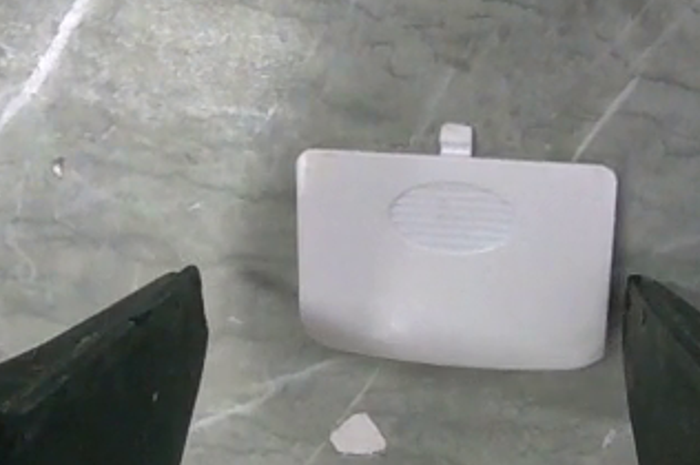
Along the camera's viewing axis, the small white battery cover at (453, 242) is 15 cm out.
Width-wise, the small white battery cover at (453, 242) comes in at 5 cm.
